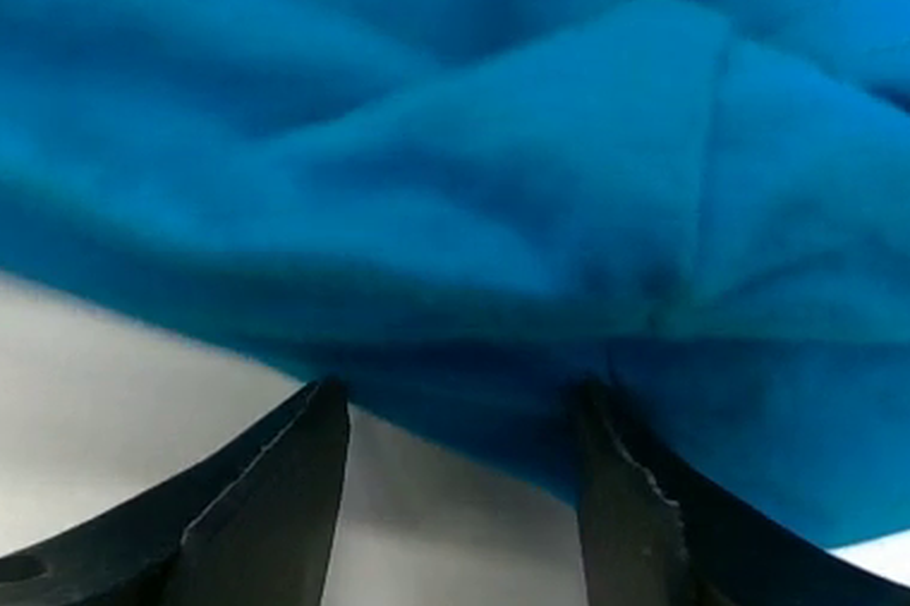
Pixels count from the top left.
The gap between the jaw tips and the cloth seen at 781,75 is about 0.069 metres.
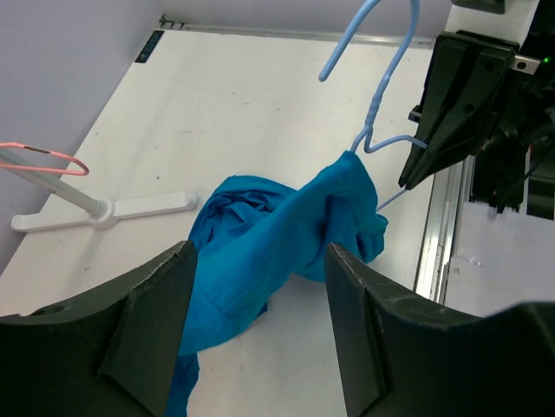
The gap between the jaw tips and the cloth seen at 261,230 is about 0.068 metres.
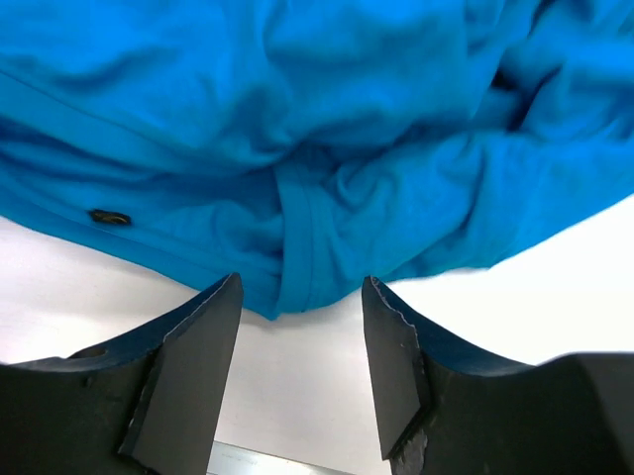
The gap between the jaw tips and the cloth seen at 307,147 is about 0.086 metres.
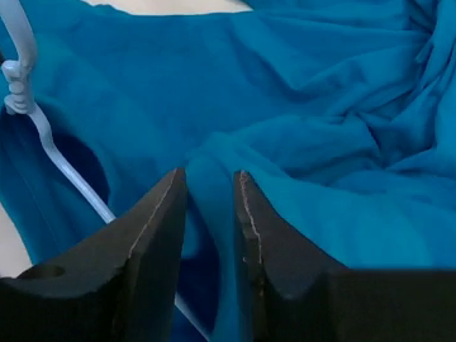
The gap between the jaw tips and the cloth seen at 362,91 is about 0.215 metres.
